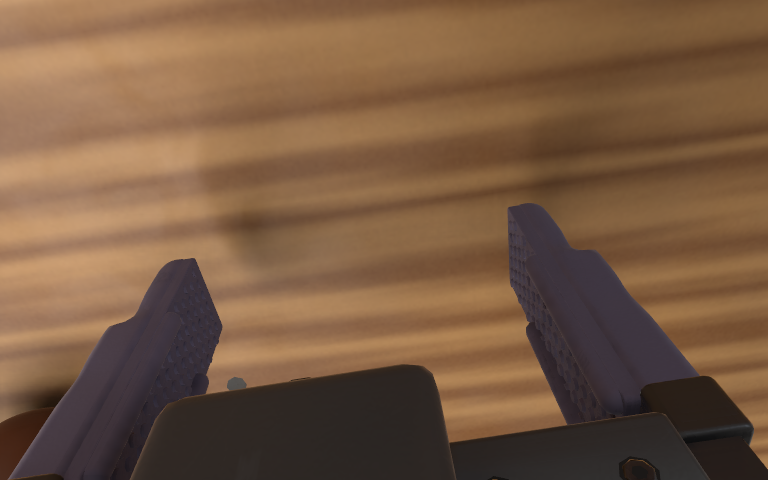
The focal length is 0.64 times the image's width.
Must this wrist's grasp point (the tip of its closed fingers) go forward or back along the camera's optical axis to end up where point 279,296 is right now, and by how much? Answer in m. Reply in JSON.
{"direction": "forward", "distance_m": 0.029}

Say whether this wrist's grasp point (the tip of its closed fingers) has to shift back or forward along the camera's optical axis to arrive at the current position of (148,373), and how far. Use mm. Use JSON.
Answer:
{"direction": "back", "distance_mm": 47}

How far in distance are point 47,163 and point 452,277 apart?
14.0cm

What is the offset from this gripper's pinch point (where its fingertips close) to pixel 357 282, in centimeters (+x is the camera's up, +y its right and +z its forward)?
(-0.7, -0.2, 2.8)

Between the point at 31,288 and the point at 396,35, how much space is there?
0.508ft

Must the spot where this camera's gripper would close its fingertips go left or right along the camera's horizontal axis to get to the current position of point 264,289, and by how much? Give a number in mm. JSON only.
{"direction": "left", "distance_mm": 36}

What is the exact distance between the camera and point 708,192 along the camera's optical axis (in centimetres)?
17.5

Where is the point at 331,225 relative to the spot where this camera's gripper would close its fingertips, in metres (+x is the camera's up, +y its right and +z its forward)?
(0.014, -0.010, 0.016)

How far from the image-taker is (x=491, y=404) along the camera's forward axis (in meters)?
0.22

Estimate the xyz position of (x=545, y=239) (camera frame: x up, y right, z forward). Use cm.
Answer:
(0.0, 4.2, 13.0)

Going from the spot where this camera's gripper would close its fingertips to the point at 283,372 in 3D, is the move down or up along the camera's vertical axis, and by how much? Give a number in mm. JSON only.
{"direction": "down", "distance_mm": 45}

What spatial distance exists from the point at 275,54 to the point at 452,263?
0.09m

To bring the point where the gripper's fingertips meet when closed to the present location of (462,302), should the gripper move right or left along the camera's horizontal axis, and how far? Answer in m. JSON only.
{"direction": "right", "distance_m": 0.039}

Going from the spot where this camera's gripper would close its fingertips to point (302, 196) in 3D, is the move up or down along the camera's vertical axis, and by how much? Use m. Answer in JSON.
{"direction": "up", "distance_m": 0.024}

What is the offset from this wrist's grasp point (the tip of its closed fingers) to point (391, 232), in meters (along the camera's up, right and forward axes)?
(0.012, 0.011, 0.018)

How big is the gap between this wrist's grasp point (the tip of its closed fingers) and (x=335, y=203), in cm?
2.6

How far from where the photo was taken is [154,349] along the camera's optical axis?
11.7 centimetres

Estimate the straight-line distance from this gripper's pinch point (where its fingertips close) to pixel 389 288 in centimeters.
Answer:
3.3

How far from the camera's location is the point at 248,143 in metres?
0.16

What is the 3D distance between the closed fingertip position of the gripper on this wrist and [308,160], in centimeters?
3.9
